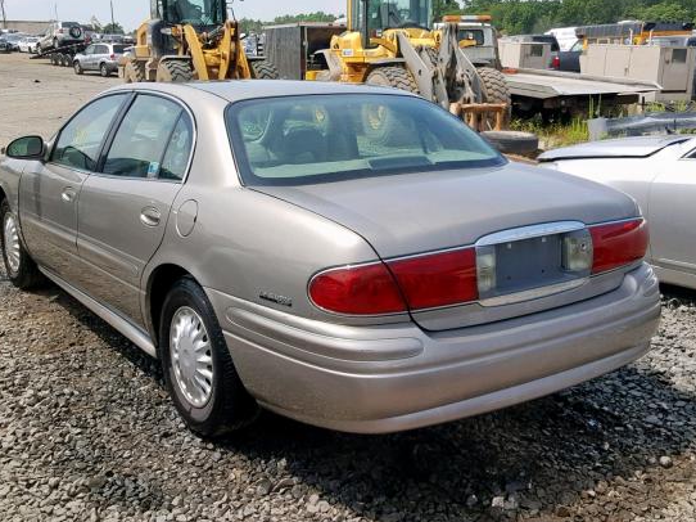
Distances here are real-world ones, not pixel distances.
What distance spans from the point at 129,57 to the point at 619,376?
60.7 feet

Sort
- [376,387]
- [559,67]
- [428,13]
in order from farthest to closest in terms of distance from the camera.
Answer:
[559,67] → [428,13] → [376,387]

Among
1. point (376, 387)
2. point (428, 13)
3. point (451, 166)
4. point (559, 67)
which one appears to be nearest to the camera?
point (376, 387)

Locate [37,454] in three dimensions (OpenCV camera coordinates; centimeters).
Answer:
(-135, 84, 358)

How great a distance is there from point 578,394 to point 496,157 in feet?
4.08

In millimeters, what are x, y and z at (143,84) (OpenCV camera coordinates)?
(-1134, -977, 4604)

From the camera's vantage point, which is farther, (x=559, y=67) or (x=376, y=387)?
(x=559, y=67)

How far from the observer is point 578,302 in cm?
332

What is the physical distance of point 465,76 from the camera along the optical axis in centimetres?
1316

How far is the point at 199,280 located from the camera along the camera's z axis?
3399 mm

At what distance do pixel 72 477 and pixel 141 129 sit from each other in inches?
71.6

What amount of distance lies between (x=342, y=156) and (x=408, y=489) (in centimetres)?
148

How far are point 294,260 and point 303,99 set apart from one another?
132cm

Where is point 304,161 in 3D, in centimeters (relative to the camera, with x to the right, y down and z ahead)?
(-19, -44, 367)

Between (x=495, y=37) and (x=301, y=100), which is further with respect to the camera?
(x=495, y=37)

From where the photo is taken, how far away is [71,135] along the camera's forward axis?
504cm

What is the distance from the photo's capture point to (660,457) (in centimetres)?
352

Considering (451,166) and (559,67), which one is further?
(559,67)

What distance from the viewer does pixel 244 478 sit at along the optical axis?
11.1ft

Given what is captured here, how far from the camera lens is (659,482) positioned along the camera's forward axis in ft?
10.9

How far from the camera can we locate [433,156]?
391cm

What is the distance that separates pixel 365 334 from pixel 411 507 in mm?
752

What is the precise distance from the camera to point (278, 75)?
18616mm
